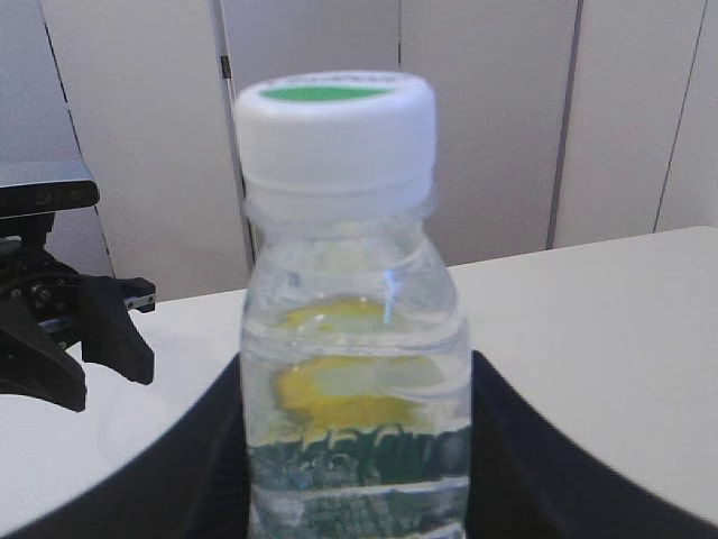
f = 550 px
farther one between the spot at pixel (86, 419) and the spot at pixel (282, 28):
spot at pixel (282, 28)
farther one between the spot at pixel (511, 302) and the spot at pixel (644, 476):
spot at pixel (511, 302)
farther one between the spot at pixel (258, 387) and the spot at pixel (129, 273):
spot at pixel (129, 273)
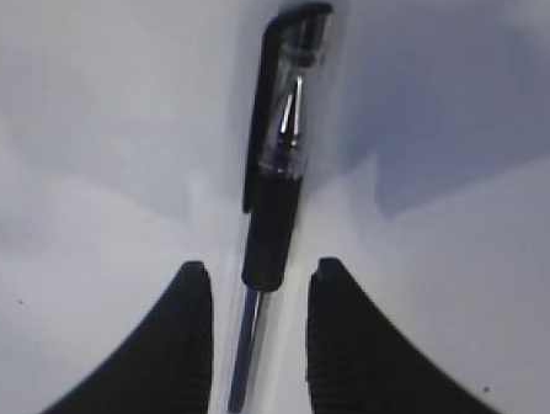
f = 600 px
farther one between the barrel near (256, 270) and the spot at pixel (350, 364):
barrel near (256, 270)
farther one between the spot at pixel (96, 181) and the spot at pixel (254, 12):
spot at pixel (96, 181)
